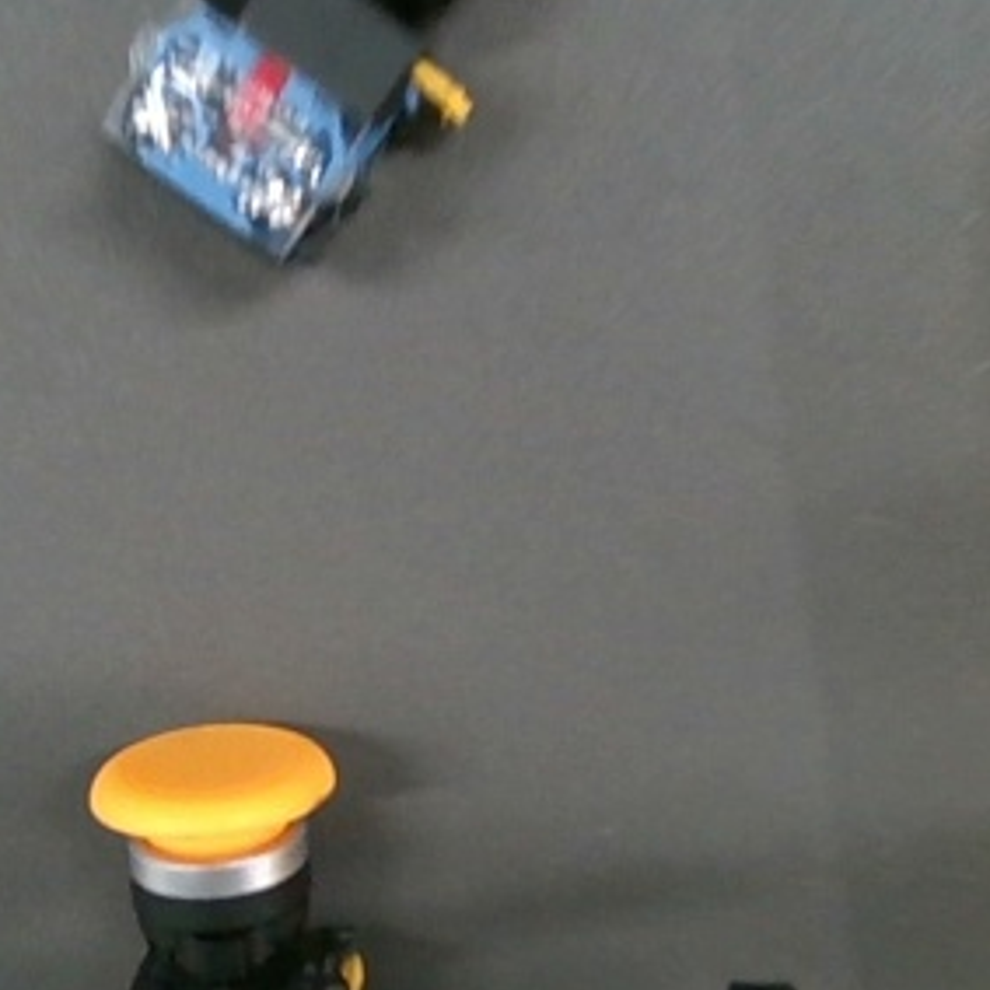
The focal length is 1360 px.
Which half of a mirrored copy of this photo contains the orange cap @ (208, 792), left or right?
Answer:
Right
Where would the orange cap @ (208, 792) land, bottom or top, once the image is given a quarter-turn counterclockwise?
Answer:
Bottom
